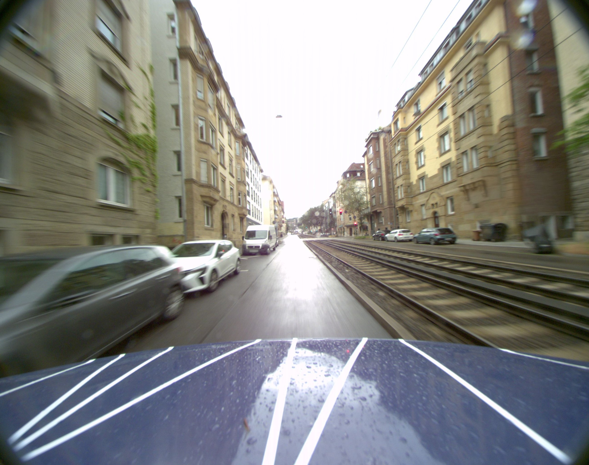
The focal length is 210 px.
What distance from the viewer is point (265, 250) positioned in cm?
1565

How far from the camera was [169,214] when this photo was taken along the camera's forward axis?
46.9ft

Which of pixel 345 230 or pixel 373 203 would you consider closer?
pixel 373 203

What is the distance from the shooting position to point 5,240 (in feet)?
16.3

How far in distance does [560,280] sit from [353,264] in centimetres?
662

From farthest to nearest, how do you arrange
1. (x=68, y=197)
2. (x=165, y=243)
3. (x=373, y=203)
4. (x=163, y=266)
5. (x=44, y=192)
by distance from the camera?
1. (x=373, y=203)
2. (x=165, y=243)
3. (x=68, y=197)
4. (x=44, y=192)
5. (x=163, y=266)

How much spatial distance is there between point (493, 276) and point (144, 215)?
14030mm

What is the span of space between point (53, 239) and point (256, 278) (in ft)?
19.7

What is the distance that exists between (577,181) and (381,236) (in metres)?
17.3

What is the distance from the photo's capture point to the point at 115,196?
841cm

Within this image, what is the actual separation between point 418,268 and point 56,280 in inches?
362

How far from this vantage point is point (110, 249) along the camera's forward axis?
790 centimetres

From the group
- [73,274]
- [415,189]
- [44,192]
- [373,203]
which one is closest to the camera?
[73,274]

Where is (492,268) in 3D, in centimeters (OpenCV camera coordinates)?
(696, 120, 734)

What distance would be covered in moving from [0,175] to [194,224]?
9.32 meters

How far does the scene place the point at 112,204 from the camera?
27.1 feet

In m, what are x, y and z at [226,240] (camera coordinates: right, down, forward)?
(-7.16, 0.55, 21.48)

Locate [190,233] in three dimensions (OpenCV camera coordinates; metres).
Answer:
(-7.26, -0.12, 14.24)

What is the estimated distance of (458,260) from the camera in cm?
927

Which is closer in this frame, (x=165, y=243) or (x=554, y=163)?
(x=165, y=243)

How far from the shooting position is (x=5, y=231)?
4961 millimetres

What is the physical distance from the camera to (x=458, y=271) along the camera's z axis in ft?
25.5

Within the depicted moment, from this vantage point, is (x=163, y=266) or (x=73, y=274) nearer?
(x=73, y=274)
